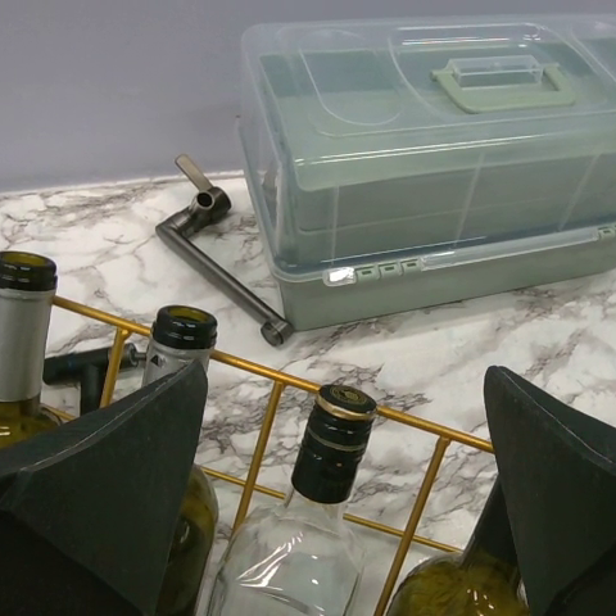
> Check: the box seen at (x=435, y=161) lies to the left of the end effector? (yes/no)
No
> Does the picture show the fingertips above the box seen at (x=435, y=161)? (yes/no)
No
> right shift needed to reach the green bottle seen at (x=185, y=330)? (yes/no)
No
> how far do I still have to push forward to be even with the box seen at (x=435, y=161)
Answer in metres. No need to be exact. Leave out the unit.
0.24
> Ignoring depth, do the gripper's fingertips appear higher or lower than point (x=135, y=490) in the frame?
Higher
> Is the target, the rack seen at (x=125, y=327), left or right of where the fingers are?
left
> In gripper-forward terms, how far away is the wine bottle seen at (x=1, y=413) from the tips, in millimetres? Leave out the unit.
36
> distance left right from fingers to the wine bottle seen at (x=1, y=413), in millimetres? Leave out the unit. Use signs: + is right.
-169
